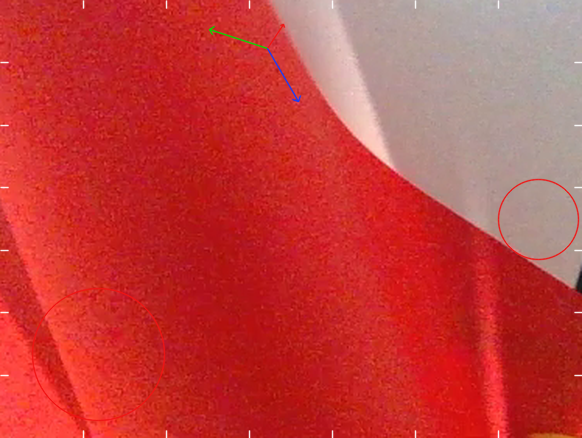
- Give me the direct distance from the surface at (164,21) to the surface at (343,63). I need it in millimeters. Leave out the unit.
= 26
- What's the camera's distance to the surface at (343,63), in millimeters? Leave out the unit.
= 89
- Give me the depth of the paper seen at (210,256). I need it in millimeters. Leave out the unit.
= 89
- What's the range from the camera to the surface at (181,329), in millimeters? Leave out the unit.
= 90
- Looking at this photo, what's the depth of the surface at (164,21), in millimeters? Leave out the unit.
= 88
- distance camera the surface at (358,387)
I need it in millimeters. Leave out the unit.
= 87
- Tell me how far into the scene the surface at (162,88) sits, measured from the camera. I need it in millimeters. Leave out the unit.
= 89
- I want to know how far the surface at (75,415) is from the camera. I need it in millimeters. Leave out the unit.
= 99
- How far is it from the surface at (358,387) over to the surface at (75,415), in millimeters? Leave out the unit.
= 47
